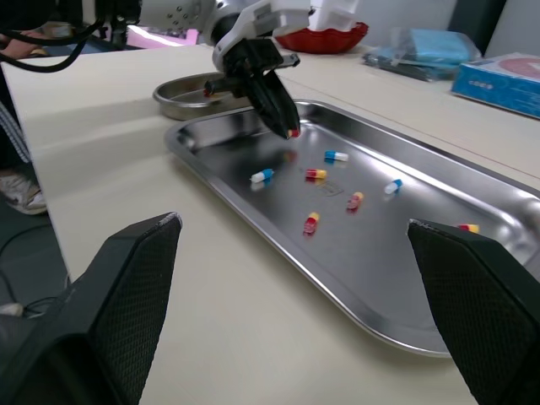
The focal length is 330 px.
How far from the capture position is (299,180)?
302 mm

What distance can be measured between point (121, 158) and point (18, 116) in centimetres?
19.6

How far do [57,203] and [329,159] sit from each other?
0.809 feet

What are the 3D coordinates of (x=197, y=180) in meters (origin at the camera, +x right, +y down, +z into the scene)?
(-0.064, -0.023, 0.294)

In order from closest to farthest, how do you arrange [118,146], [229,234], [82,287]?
[82,287], [229,234], [118,146]

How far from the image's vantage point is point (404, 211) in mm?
270

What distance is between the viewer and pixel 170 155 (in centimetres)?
33.0

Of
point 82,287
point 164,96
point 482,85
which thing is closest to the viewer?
point 82,287

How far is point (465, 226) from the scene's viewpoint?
0.802 ft

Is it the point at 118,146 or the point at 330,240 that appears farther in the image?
the point at 118,146

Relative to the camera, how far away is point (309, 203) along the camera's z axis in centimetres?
27.3

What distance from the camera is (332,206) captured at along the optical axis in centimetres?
27.2

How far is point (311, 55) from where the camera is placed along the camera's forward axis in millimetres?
755

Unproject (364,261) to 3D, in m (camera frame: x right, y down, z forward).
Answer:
(0.064, 0.038, 0.220)

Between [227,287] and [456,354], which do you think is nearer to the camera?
[456,354]

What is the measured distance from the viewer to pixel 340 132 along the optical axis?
384 mm

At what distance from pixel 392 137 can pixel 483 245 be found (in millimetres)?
289

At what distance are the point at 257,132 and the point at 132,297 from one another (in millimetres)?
325

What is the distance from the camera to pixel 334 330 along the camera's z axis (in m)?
0.176

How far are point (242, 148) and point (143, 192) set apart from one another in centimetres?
11.6

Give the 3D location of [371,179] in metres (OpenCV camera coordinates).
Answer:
(0.097, -0.025, 0.308)

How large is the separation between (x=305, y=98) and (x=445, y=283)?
0.456 m

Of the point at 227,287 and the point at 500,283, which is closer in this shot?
the point at 500,283
